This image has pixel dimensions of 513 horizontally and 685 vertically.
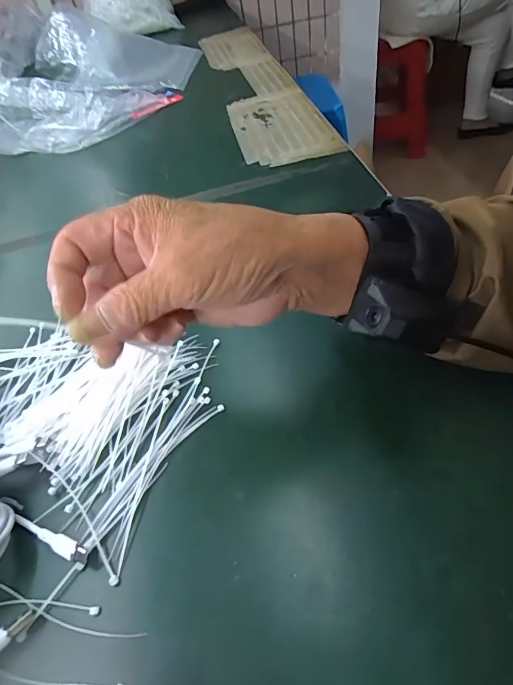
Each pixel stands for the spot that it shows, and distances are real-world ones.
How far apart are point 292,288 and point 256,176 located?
337 mm

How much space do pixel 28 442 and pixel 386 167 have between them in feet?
6.289

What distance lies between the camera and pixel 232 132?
0.617 meters

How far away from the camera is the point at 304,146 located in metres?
0.553

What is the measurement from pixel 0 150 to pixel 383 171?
1623 mm

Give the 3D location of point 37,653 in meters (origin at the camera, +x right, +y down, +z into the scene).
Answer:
(-0.118, 0.166, 0.246)

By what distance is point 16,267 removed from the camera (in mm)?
519

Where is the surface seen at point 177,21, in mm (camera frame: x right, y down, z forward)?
(-196, -791, 1005)

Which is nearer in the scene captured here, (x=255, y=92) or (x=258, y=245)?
(x=258, y=245)

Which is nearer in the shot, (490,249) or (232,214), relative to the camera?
(232,214)

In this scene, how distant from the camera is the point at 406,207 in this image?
0.248 metres

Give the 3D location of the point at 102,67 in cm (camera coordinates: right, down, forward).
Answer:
(-30.0, -53.6, 80.3)

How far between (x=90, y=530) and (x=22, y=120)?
0.660 m

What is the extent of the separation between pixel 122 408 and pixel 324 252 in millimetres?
196

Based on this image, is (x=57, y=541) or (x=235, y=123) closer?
(x=57, y=541)

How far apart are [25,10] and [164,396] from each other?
3.938 feet

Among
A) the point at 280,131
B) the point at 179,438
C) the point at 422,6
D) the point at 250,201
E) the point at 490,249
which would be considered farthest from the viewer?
the point at 422,6

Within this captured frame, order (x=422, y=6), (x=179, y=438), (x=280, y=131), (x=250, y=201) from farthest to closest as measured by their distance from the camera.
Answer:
(x=422, y=6)
(x=280, y=131)
(x=250, y=201)
(x=179, y=438)

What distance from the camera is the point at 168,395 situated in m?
0.336

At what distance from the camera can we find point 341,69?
4.496ft

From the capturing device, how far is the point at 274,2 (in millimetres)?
1135

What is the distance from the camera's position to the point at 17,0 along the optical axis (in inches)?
40.12

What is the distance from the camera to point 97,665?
0.783ft
